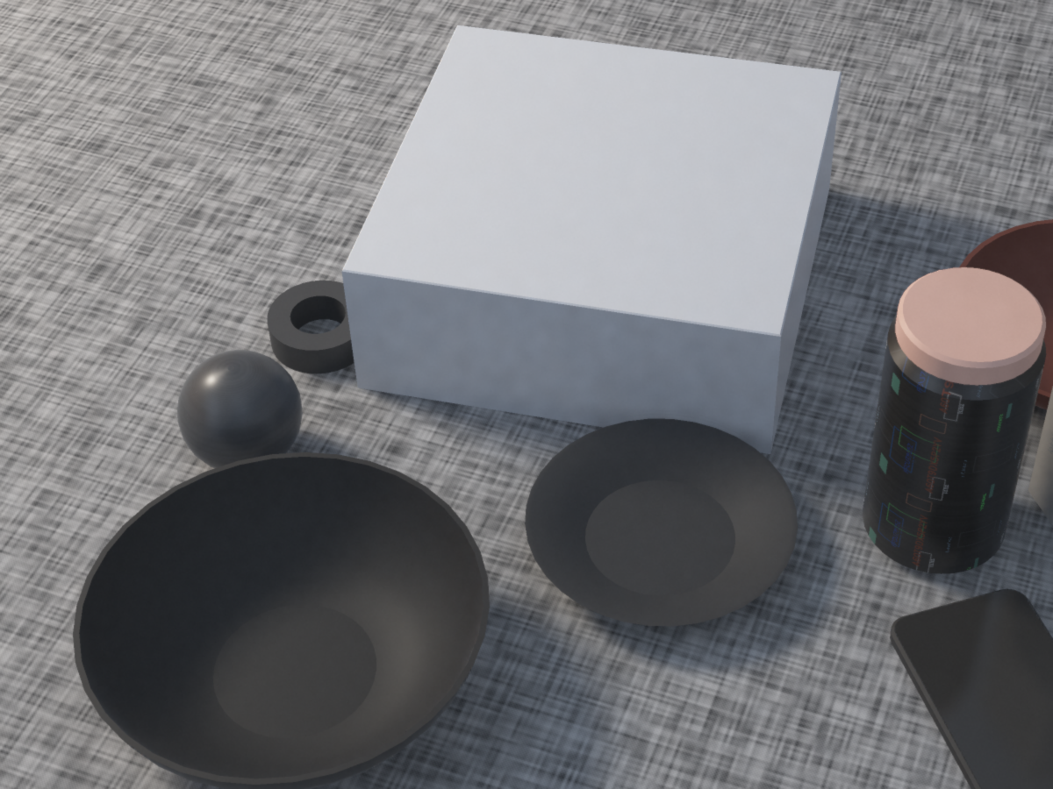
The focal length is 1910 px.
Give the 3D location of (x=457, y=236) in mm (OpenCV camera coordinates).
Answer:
(-37, -86, 1036)

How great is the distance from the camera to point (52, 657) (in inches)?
37.84

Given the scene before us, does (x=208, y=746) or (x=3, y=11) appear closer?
(x=208, y=746)

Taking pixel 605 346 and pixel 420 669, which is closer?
pixel 420 669

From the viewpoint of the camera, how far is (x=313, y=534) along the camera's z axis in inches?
38.81

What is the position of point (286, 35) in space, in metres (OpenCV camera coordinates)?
(-0.167, -0.249, 1.327)

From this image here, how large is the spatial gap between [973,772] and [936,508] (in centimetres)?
13.0

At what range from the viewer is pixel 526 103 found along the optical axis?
3.661 ft

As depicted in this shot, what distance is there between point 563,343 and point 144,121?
1.307 feet

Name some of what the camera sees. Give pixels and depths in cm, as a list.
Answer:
- bowl [282,621]: 96.7 cm
- jar [953,418]: 89.1 cm

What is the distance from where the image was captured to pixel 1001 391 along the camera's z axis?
2.890 ft

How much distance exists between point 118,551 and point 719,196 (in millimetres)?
376

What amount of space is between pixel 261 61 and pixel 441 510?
1.565 feet

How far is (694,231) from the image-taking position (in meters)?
1.03

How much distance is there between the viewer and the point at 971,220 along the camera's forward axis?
1.17 m

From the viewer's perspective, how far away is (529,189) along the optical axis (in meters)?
1.06

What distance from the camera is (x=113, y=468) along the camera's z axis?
3.442 feet

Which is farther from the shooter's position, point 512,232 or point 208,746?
point 512,232
